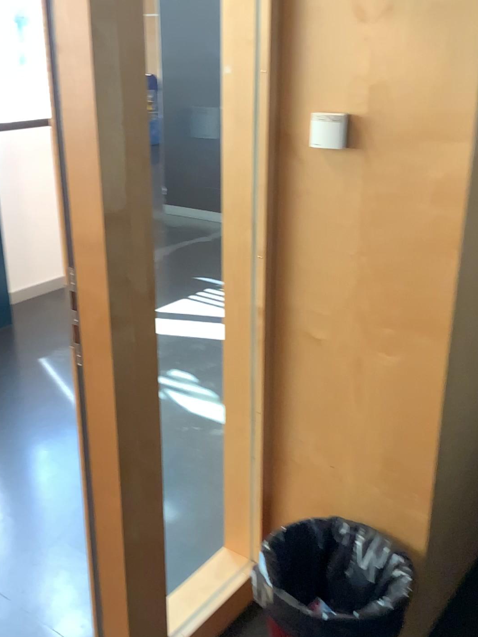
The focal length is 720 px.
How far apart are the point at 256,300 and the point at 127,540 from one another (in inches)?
26.6

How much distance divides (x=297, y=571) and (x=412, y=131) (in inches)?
46.4

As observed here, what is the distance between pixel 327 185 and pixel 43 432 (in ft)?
6.12

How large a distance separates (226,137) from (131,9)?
576 mm

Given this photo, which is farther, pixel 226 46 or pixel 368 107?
pixel 226 46

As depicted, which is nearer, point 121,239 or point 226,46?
point 121,239

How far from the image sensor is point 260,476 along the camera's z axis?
209 centimetres

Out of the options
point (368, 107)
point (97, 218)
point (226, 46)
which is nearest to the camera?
point (97, 218)

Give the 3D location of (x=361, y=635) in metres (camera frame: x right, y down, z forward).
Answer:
(0.29, 0.75, 1.73)

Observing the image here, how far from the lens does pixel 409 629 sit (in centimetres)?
203

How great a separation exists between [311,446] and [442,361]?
0.46 metres

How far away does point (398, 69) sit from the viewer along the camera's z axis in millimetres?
1535

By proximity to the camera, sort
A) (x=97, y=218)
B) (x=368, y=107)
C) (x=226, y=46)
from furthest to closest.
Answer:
(x=226, y=46) → (x=368, y=107) → (x=97, y=218)

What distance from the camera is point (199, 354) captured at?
2048 millimetres

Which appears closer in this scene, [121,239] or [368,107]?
[121,239]

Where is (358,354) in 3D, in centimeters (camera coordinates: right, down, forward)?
(30, 9, 181)

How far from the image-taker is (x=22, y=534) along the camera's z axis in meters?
2.42

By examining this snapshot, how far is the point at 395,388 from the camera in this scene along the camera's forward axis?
178 centimetres

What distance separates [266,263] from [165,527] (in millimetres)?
931

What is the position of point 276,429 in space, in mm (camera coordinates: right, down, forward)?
(105, 307, 2016)

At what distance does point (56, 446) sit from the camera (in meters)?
2.94

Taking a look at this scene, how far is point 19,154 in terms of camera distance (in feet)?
14.7

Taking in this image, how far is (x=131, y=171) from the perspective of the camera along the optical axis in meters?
1.36
